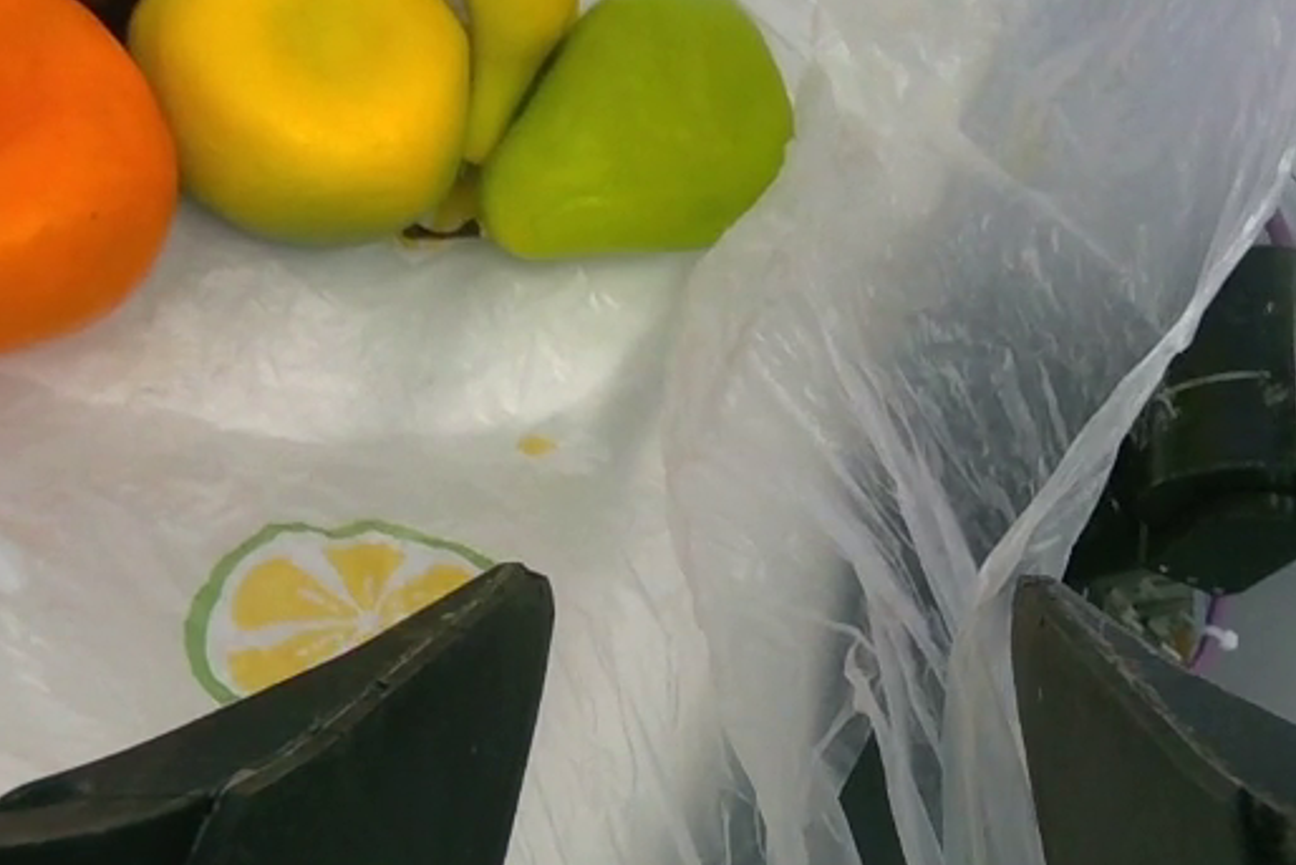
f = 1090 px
Going straight to the green plastic pear from the yellow fruit at (301, 44), does the wrist move toward the image's right or left side?
Answer:
Right
Reading this image like a line of Arabic text, which would you reach first, the green plastic pear or the yellow fruit at (301, 44)?
Answer:
The green plastic pear
Pushing it toward the image centre, which direction does the bag at (175, 498) go: right or left?
Answer:
Right
